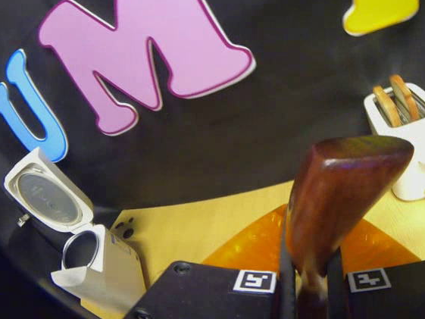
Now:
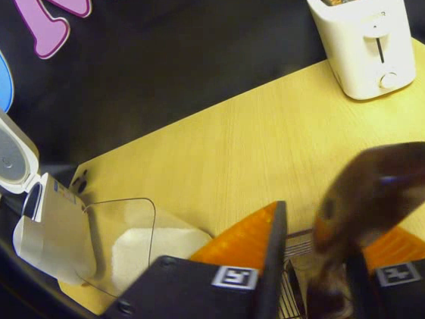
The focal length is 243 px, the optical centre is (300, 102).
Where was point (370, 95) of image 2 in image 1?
[416, 197]
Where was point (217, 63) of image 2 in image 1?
[278, 153]
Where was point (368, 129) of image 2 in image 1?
[410, 223]
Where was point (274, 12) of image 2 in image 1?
[335, 113]
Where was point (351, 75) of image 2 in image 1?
[401, 183]
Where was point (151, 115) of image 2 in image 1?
[210, 188]
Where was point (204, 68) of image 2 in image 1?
[266, 157]
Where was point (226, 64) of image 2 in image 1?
[287, 154]
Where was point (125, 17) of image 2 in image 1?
[194, 112]
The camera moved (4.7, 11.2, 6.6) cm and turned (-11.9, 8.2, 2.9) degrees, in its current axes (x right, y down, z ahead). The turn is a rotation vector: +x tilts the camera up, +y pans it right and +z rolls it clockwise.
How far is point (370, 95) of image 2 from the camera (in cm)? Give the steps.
In image 1: (416, 197)
Lens distortion: too large to triangulate
Depth ≈ 36.3 cm
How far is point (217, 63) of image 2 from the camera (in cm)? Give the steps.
In image 1: (278, 153)
Lens distortion: too large to triangulate
Depth ≈ 45.9 cm
